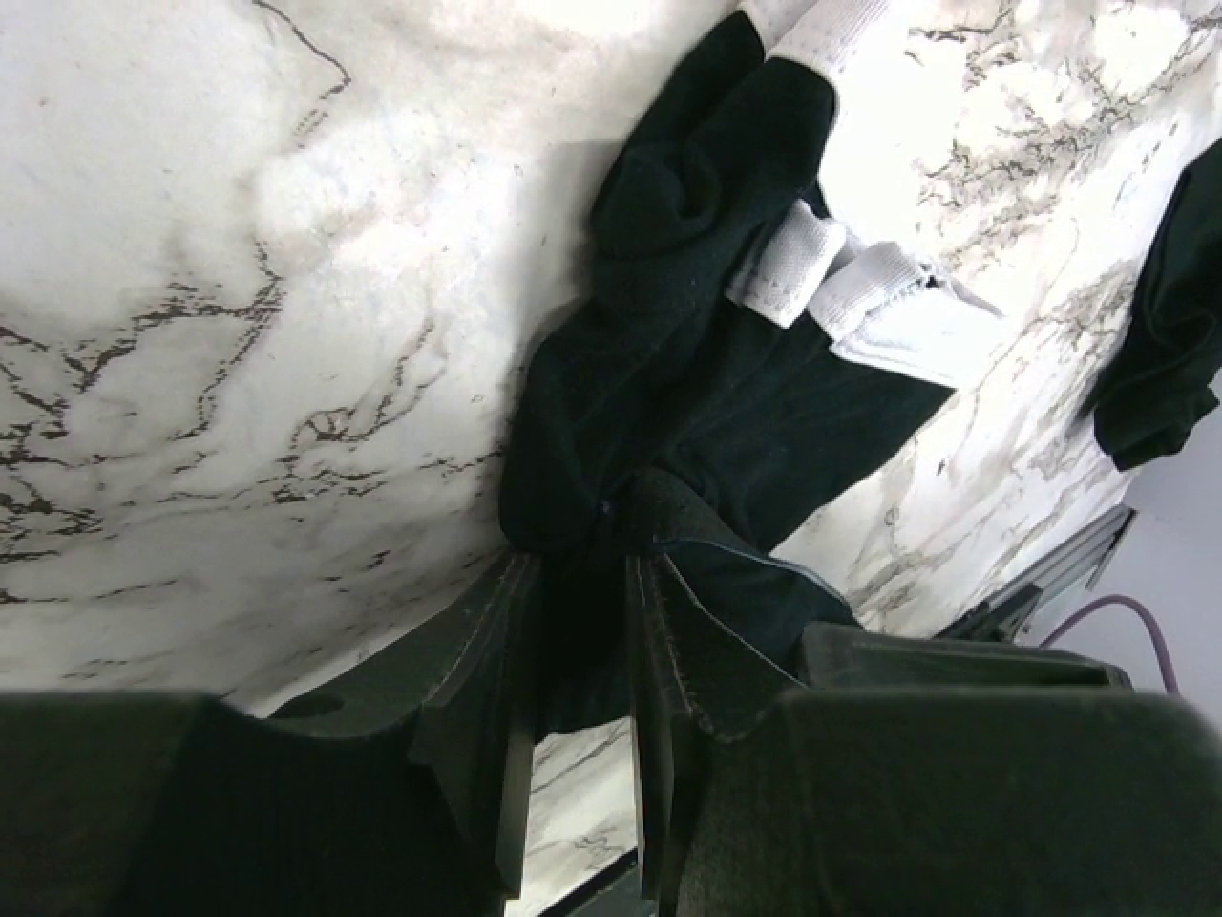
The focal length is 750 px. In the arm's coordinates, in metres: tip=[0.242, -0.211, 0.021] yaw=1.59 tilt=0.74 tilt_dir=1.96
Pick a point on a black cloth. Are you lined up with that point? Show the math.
Black cloth: at (1152, 396)
Where the gripper would land if it went straight down: (583, 562)
Error right in the picture ≈ 0.352 m
Error up in the picture ≈ -0.089 m, after correcting for the viewing angle (in raw pixels, the point is above the landing spot)
Picture right, in the arm's axes = (cos(yaw), sin(yaw)) = (cos(1.59), sin(1.59)) = (-0.019, 1.000)
Picture up, in the arm's axes = (-sin(yaw), cos(yaw)) = (-1.000, -0.019)
Move = error right × picture right + error up × picture up = 0.352 × (-0.019, 1.000) + (-0.089) × (-1.000, -0.019) = (0.082, 0.354) m
New position = tip + move = (0.242, -0.211) + (0.082, 0.354) = (0.324, 0.143) m
Distance to move = √(0.082² + 0.354²) = 0.363 m
Lined up (within 0.02 m)? 0.363 ≥ 0.02, so no
